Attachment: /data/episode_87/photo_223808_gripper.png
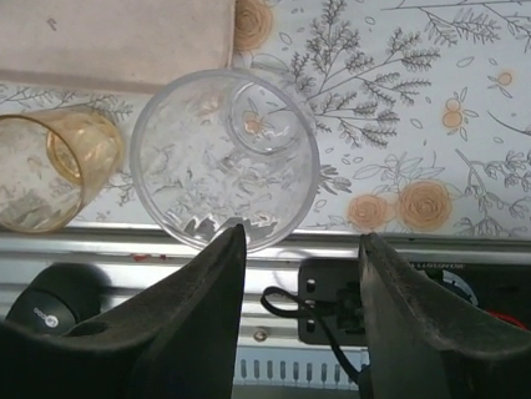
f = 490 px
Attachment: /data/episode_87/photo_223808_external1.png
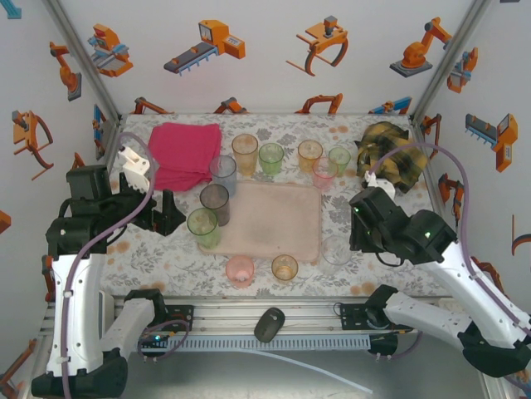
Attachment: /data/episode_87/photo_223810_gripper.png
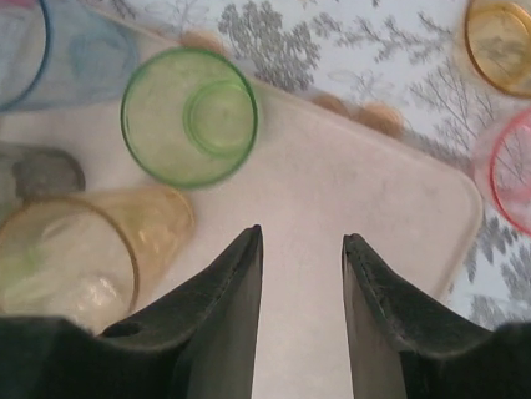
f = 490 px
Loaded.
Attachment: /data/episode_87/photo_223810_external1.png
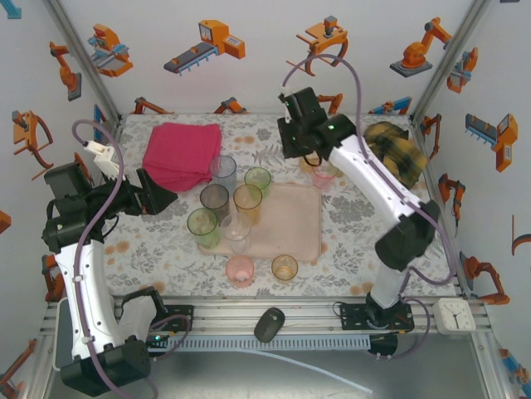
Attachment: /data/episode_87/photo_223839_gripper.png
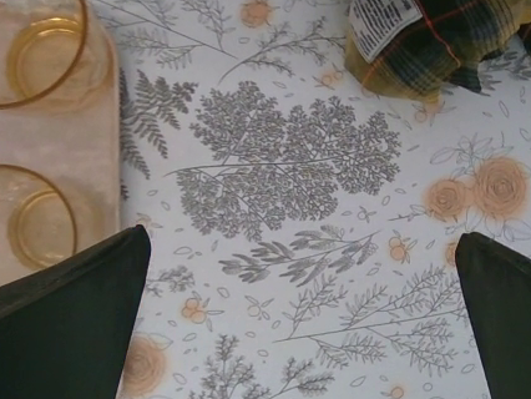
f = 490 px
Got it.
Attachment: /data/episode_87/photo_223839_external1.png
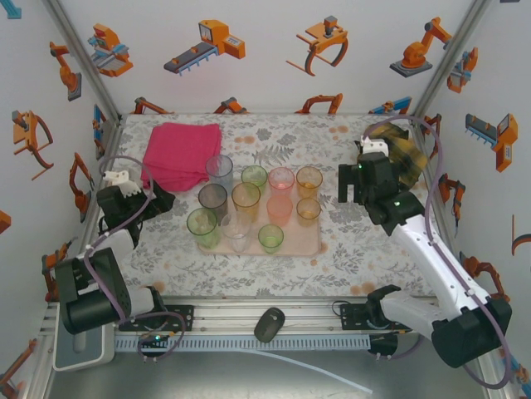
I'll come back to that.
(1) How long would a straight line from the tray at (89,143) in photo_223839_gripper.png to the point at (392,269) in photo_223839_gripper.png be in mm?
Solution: Approx. 220 mm.
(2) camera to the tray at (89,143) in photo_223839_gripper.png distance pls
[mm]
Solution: Approx. 327 mm.
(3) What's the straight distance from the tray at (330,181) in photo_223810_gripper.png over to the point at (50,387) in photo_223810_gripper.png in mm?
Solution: Approx. 346 mm.
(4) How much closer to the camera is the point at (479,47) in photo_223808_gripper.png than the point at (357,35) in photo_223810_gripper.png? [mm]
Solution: 51 mm.
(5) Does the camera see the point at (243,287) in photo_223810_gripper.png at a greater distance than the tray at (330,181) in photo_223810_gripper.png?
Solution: No.
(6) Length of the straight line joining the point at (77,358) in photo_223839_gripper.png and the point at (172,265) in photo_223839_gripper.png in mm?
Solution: Approx. 225 mm.
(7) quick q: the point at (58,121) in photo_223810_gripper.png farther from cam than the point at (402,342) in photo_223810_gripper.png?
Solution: Yes.
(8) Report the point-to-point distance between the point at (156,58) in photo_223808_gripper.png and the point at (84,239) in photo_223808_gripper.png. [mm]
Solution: Approx. 157 mm.
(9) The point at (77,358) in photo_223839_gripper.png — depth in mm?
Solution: Approx. 110 mm.
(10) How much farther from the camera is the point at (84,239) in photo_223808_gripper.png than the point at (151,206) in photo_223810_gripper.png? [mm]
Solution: 82 mm.
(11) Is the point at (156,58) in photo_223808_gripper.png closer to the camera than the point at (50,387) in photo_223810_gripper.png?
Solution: No.
